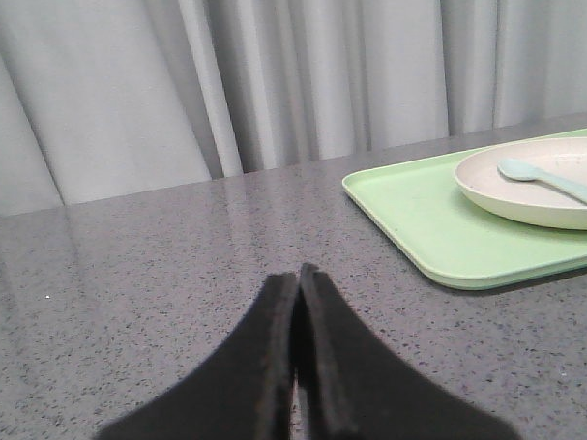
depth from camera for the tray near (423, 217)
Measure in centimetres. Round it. The camera is separated from the tray near (423, 217) by 42 centimetres.
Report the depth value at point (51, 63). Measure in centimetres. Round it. From the viewpoint of this photo, point (51, 63) is 57 centimetres away.
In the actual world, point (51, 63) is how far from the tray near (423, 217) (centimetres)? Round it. In the real scene, point (51, 63) and the tray near (423, 217) are separated by 47 centimetres, point to point.
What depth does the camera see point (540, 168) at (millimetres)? The estimated depth of point (540, 168) from the camera is 474 millimetres.
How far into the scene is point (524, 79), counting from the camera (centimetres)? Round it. Point (524, 79) is at a depth of 68 centimetres.
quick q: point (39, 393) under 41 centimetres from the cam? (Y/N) Y
